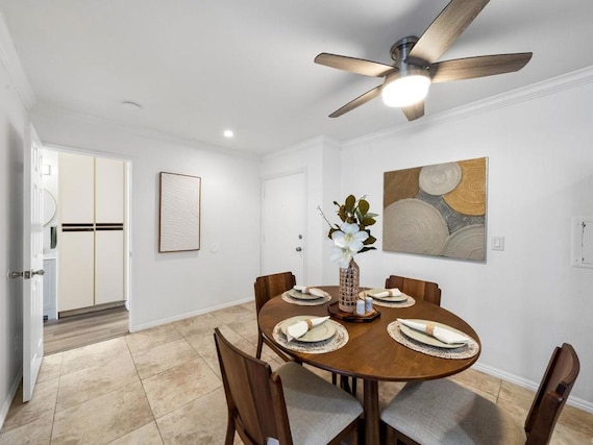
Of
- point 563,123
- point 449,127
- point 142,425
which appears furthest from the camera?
point 449,127

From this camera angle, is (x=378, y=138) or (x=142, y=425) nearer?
(x=142, y=425)

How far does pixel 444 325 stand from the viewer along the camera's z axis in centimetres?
133

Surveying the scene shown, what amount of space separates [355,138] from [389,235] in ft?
4.18

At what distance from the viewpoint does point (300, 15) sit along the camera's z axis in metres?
1.31

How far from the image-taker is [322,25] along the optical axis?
138 cm

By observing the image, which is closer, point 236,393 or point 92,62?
point 236,393

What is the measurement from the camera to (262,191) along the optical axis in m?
4.04

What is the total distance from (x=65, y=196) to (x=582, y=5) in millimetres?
4934

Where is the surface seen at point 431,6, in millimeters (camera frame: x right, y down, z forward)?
(660, -1059, 1250)

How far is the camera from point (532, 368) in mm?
2035

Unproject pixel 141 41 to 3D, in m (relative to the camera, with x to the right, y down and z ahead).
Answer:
(-0.93, -1.08, 1.47)

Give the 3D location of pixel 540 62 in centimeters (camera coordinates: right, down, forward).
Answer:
(161, -106, 171)

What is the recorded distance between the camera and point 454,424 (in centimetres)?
104

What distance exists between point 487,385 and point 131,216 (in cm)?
377

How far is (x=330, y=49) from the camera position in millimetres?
1575

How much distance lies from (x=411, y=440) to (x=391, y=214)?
211 centimetres

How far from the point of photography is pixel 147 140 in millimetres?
2925

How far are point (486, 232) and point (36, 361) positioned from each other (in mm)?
3863

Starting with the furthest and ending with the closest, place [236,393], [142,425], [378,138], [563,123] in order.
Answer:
1. [378,138]
2. [563,123]
3. [142,425]
4. [236,393]

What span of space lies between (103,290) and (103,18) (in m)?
3.45

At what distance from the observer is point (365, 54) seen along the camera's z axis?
1.63 metres

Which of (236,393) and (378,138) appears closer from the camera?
(236,393)
